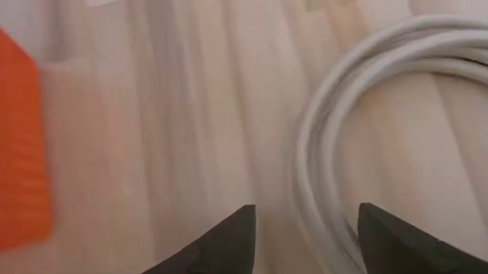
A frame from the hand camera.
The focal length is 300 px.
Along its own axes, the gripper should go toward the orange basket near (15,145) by 11.6 cm to the left and 2.3 cm up.
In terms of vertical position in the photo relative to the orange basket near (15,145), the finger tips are further down.
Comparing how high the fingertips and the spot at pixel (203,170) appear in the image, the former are lower.
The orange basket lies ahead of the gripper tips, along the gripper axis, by 1.6 cm.
